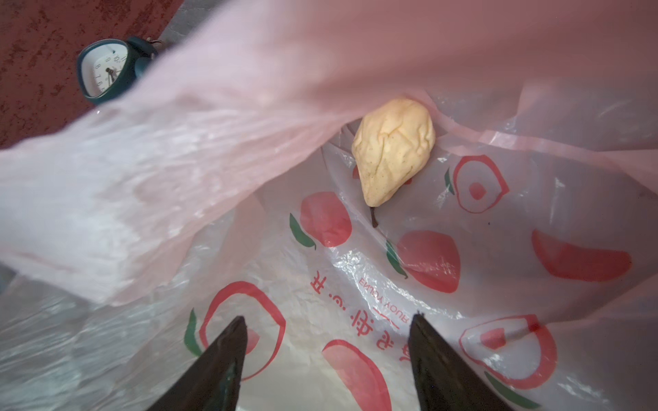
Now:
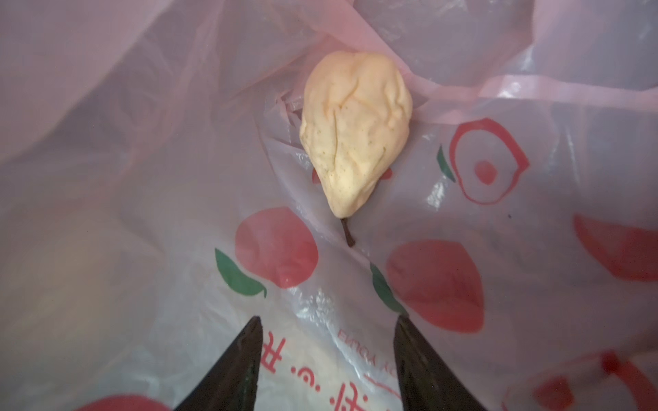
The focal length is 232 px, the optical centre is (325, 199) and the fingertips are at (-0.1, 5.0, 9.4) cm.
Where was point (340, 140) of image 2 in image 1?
[384, 157]
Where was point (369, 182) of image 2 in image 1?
[396, 186]
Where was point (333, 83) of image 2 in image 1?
[386, 119]
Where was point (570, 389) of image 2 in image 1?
[504, 337]
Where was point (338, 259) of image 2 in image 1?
[365, 233]
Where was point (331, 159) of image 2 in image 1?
[375, 167]
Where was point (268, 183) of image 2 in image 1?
[321, 173]
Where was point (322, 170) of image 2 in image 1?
[366, 172]
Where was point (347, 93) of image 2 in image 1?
[394, 128]
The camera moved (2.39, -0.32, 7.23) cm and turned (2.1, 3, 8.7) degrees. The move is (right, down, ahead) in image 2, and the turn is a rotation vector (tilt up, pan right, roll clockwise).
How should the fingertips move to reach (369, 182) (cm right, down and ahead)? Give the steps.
Match in image 1: (396, 186)
Lens distortion: small
Corrected for the turn = (396, 186) rotated by (-2.1, -3, -8.7) degrees = (381, 185)
Parallax in x = 381 - 369 = 12 px
Pixels from centre = 381 - 325 = 56 px
Depth = (focal length * move right - pixels from centre * move ahead) / parallax = (232 * 2.39 - 56 * 7.23) / 12 = (554.48 - 404.88) / 12 = 149.6 / 12 = 12.5 cm
Right of the camera = (x - centre x) * depth / focal length = (369 - 325) * 12.5 / 232 = 2.4 cm
Down from the camera = (y - centre y) * depth / focal length = (182 - 199) * 12.5 / 232 = -0.9 cm
From the fingertips = (right, down, depth) - fingertips = (2.4, -0.9, 12.5) - (-0.1, 5.0, 9.4) = (2.5, -5.9, 3.1) cm
Between the fingers? no
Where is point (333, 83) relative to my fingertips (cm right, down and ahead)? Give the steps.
Match in image 1: (386, 119)
Lens distortion: small
Corrected for the turn = (386, 119) rotated by (-2.1, -3, -8.7) degrees = (361, 122)
Parallax in y = 122 - 83 = 39 px
Pixels from centre = 122 - 199 = -77 px
Depth = (focal length * move down - pixels from centre * move ahead) / parallax = (232 * (-0.32) - (-77) * 7.23) / 39 = (-74.24 - (-556.71)) / 39 = 482.47 / 39 = 12.4 cm
Right of the camera ≈ 0.4 cm
Down from the camera ≈ -5.8 cm
From the fingertips = (right, down, depth) - fingertips = (0.4, -5.8, 12.4) - (-0.1, 5.0, 9.4) = (0.5, -10.8, 3.0) cm
Between the fingers? no
